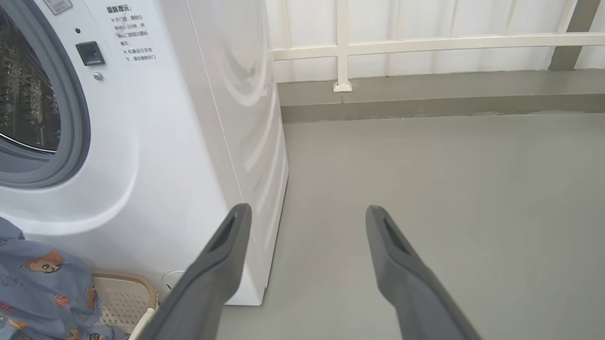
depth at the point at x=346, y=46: 96.8 cm
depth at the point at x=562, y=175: 71.8 cm
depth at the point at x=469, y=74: 111.9 cm
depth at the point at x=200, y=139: 30.2 cm
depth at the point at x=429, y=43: 97.2 cm
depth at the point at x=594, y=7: 87.4 cm
